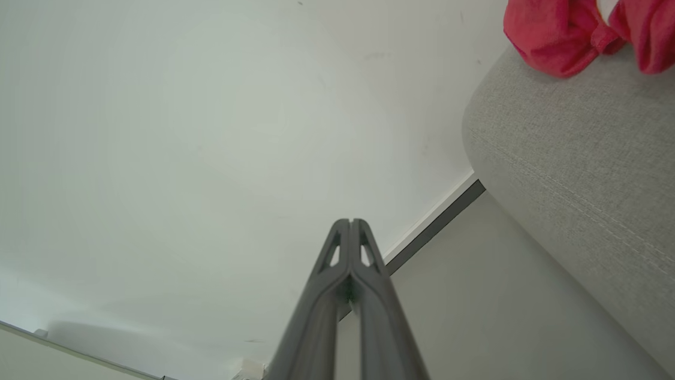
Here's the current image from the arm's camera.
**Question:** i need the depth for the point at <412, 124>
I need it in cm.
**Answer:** About 65 cm

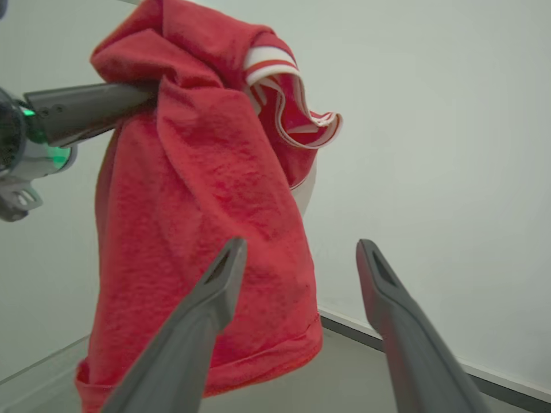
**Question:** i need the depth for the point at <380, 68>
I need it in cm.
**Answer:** About 57 cm

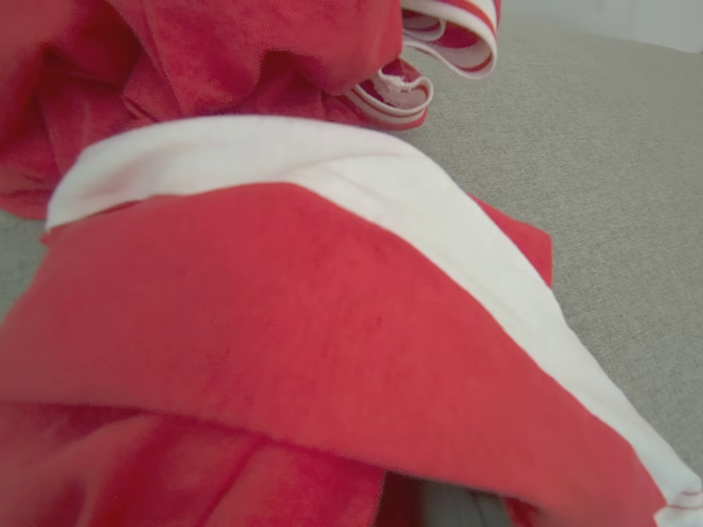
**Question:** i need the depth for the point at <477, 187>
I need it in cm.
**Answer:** About 17 cm

